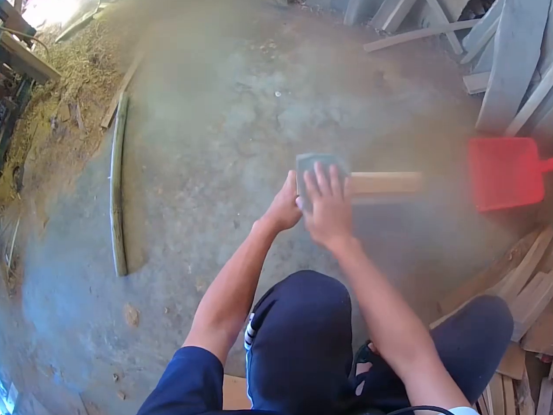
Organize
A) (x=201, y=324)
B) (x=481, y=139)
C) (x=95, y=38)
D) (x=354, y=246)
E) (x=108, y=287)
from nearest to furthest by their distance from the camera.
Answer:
(x=201, y=324)
(x=354, y=246)
(x=481, y=139)
(x=108, y=287)
(x=95, y=38)

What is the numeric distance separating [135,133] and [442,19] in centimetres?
123.5

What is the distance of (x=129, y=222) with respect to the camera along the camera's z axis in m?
0.794

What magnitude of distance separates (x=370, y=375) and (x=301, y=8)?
1.270 metres

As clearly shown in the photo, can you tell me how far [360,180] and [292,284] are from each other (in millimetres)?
471

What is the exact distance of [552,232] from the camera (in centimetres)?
62.6

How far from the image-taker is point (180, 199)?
2.598 feet

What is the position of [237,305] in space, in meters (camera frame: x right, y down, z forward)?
(-0.064, 0.154, 0.404)

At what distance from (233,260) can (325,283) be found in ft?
0.541

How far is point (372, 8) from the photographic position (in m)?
0.794

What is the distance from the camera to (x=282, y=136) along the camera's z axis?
2.635 ft

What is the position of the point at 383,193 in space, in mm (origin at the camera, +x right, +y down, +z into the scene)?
(310, -42, 745)

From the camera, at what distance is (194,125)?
81.7 centimetres

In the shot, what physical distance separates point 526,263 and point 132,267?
51.50 inches

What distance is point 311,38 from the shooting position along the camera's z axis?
84.2 centimetres

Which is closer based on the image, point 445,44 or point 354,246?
point 354,246

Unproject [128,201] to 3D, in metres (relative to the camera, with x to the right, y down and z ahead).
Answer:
(-0.496, -0.017, 0.801)

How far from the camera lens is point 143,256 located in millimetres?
785

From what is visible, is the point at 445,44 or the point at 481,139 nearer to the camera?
the point at 481,139

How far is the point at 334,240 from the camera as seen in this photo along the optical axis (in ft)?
1.558

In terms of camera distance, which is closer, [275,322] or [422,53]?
[275,322]

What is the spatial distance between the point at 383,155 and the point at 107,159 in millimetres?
945

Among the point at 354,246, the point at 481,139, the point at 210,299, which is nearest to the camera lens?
the point at 210,299
